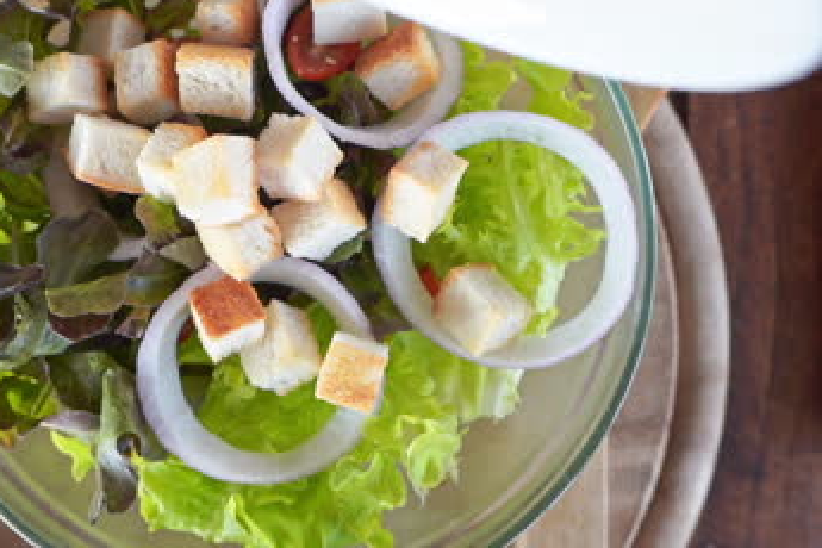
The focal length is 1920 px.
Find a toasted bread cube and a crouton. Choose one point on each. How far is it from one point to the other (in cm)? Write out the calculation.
Toasted bread cube: at (422, 189), depth: about 51.7 cm
Crouton: at (480, 308), depth: about 53.1 cm
Difference across the image: about 3.7 cm
Depth difference = 53.1 - 51.7 = 1.4 cm
Distance = sqrt(difference across the image^2 + depth difference^2) = sqrt(3.7^2 + 1.4^2) = 4.0 cm
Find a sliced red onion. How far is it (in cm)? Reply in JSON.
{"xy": [615, 241], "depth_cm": 55.5}
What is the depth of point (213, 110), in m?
0.54
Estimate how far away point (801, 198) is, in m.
0.69
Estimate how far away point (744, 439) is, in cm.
67.6
